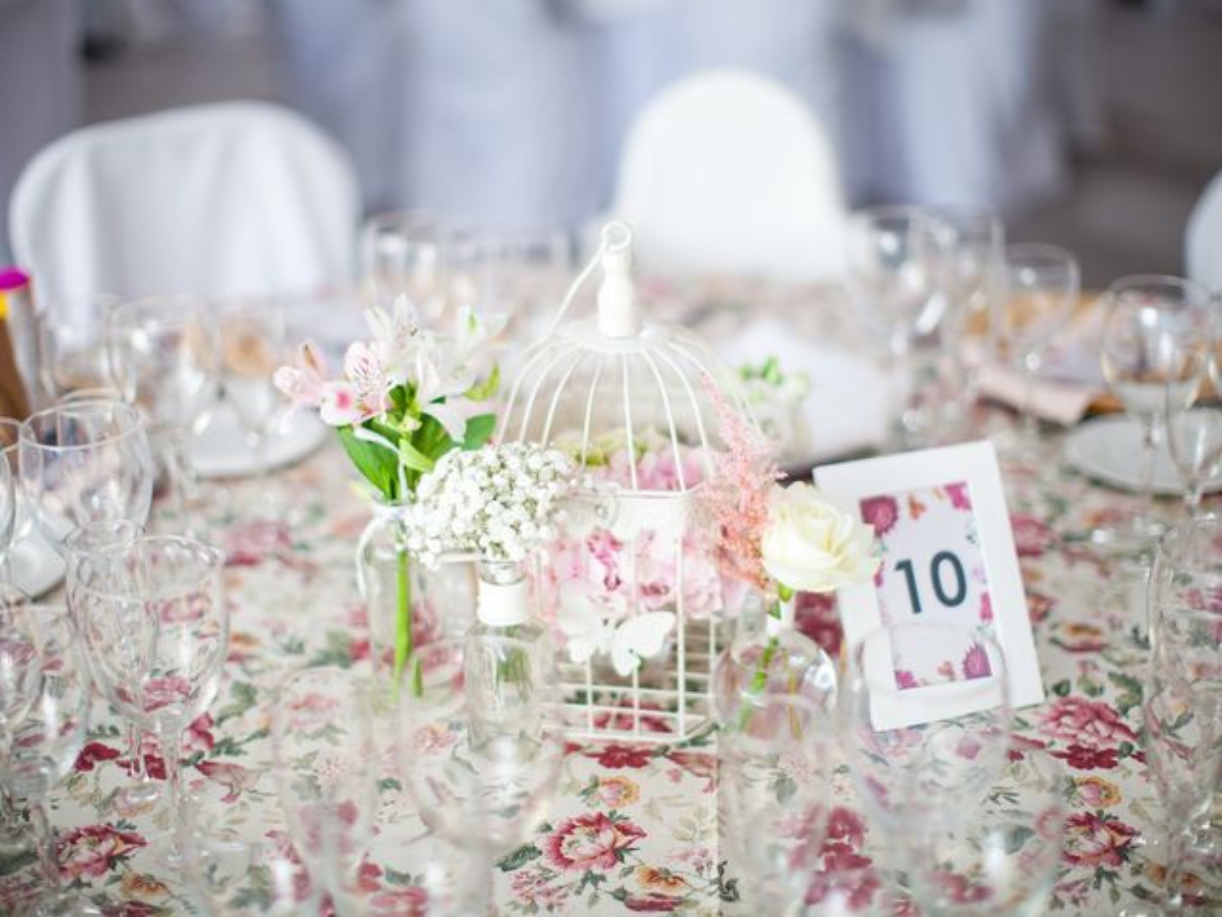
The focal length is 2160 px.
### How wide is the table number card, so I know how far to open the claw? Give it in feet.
0.4 ft

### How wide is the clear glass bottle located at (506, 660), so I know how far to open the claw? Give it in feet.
0.2 ft

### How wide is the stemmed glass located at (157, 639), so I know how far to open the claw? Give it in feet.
0.3 ft

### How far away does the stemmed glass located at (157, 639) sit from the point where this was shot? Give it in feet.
4.5 ft

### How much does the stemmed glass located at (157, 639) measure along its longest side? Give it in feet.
0.7 ft

